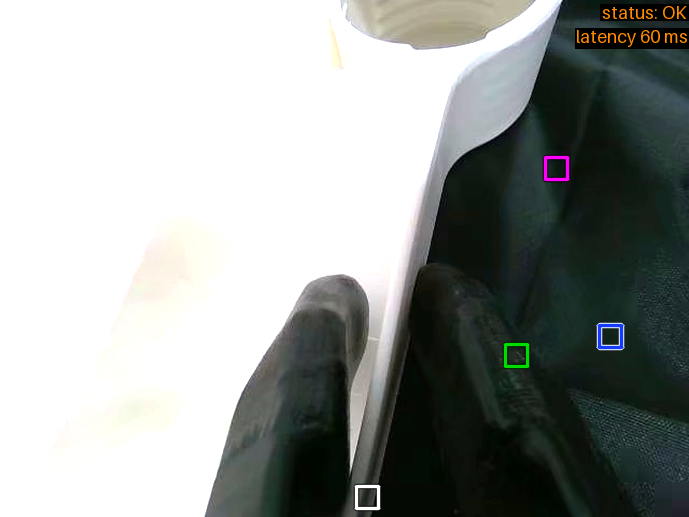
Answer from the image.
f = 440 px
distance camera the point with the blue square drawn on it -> 9.7 centimetres.
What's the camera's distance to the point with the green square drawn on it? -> 6.2 centimetres.
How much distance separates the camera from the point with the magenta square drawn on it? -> 12.4 centimetres.
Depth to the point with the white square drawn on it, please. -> 7.1 centimetres.
